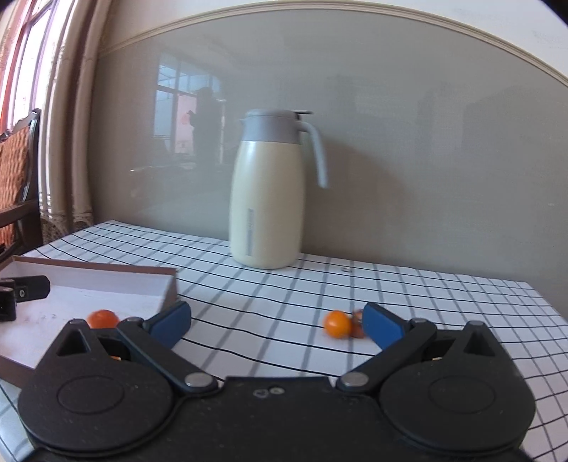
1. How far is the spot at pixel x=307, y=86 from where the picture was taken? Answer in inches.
Looks like 18.6 inches.
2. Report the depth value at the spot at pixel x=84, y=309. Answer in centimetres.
It's 28.3 centimetres away.
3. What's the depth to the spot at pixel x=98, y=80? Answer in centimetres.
Depth: 58.5 centimetres.
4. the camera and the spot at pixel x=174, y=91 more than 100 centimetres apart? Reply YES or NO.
NO
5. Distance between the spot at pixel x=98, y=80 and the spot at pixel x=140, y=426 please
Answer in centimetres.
Somewhere around 95.2 centimetres.
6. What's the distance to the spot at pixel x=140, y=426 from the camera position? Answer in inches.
The spot at pixel x=140, y=426 sits about 1.5 inches away.
